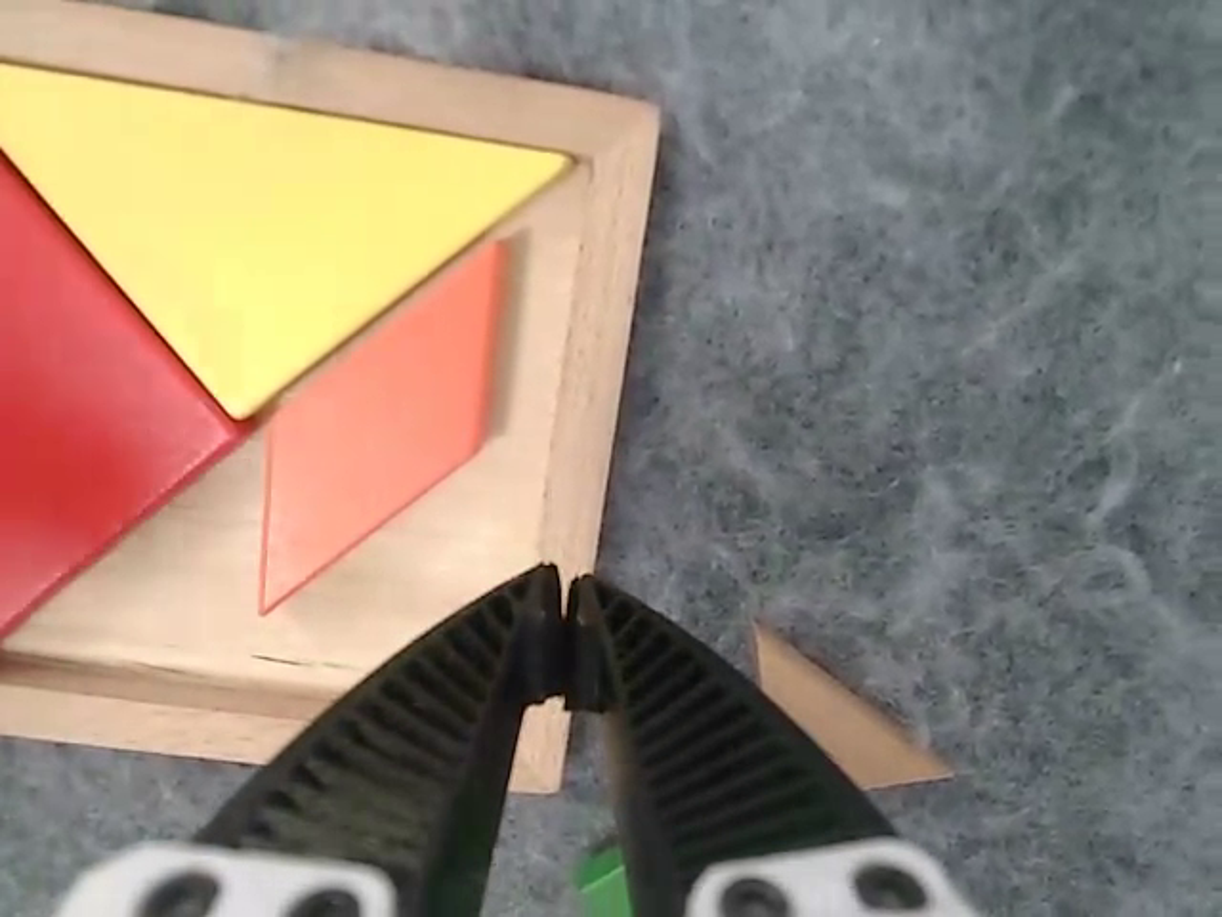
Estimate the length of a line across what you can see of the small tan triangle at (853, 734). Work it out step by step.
Real span ≈ 3.8 cm
Endpoints: (756, 655), (912, 782)
Span in the image = √((912 - 756)² + (782 - 655)²) = 201 px
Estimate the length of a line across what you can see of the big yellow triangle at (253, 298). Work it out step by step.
Real span ≈ 5.2 cm
Endpoints: (234, 415), (284, 110)
Span in the image = √((284 - 234)² + (415 - 110)²) = 309 px
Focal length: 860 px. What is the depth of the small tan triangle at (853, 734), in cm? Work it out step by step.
Depth = focal length · real span / span in the image = 860 · 3.8 / 201 = 16.3 cm
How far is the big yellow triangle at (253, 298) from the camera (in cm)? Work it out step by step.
Depth = focal length · real span / span in the image = 860 · 5.2 / 309 = 14.5 cm
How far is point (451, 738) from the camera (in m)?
0.095
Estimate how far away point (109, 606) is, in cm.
15.9
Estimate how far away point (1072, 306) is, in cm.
15.7
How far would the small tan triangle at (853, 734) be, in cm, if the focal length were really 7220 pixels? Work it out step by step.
Depth = focal length · real span / span in the image = 7220 · 3.8 / 201 = 136.5 cm
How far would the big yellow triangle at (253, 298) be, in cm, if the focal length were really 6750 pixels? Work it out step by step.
Depth = focal length · real span / span in the image = 6750 · 5.2 / 309 = 113.6 cm
